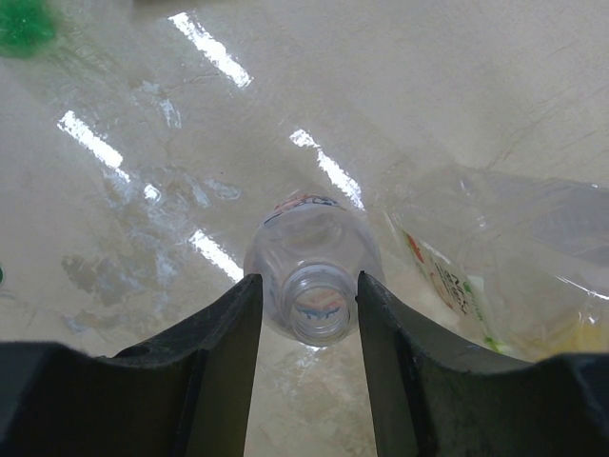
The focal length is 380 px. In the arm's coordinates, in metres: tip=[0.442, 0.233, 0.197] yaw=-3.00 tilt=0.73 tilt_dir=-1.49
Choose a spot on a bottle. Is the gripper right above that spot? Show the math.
Bottle: pixel (309, 251)
Where the gripper would land: (307, 274)
Gap right in the picture ≈ 0.001 m
Gap up in the picture ≈ 0.007 m
Picture right, in the arm's axes = (cos(yaw), sin(yaw)) = (cos(-3.00), sin(-3.00)) = (-0.990, -0.141)
Picture up, in the arm's axes = (-sin(yaw), cos(yaw)) = (0.141, -0.990)
Move = gap right × picture right + gap up × picture up = 0.001 × (-0.990, -0.141) + 0.007 × (0.141, -0.990) = (0.000, -0.007) m
New position = tip + move = (0.442, 0.233) + (0.000, -0.007) = (0.442, 0.226) m
Distance to move = √(0.000² + (-0.007)²) = 0.007 m
Lined up (within 0.02 m)? 0.007 < 0.02, so yes
